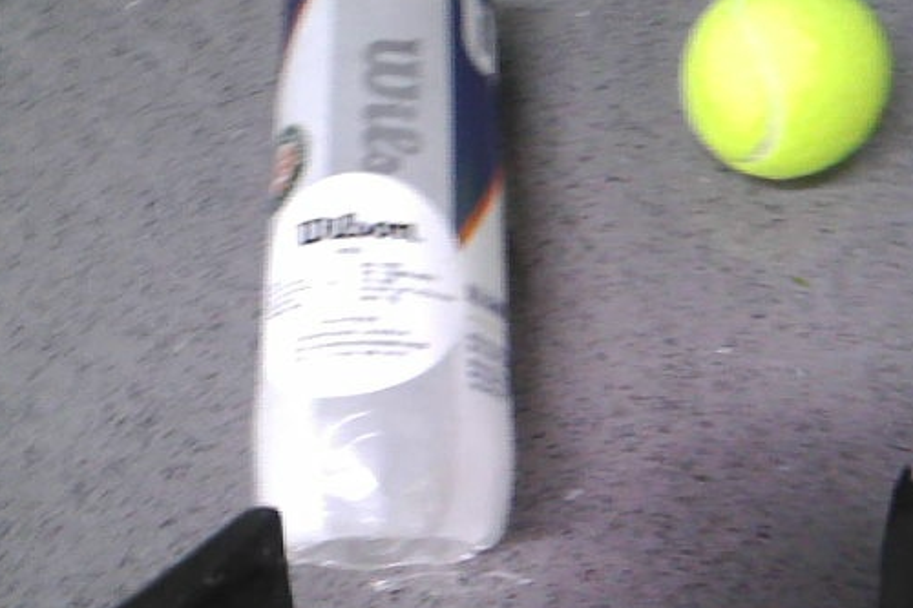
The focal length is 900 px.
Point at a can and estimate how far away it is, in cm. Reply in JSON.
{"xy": [382, 400], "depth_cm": 24.1}
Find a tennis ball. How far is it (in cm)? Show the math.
Position in the image: (787, 57)
Edge pixels: (682, 75), (890, 75)
Size in the image = 890 - 682 = 208 px
Real size: about 6.8 cm
Depth = focal length * real size / size in the image = 900 * 6.8 / 208 = 29.4 cm
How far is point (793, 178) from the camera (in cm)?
33.1
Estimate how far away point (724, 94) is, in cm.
29.4
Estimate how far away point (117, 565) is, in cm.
30.6
